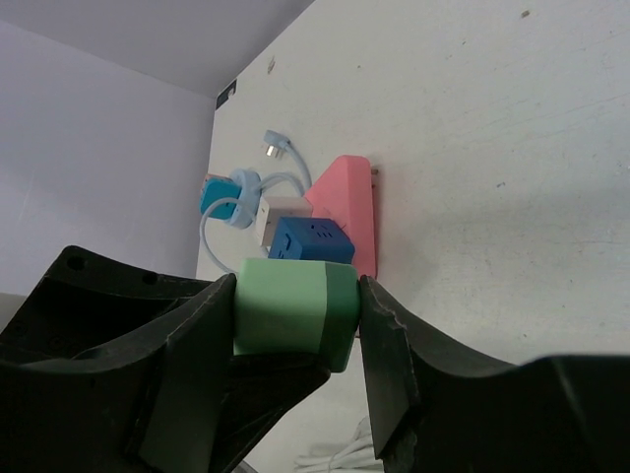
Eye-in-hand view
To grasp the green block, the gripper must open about 4.4 cm.
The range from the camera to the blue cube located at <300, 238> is 35.1 cm.
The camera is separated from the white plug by 42.4 cm.
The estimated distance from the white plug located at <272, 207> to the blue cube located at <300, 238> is 8.7 cm.
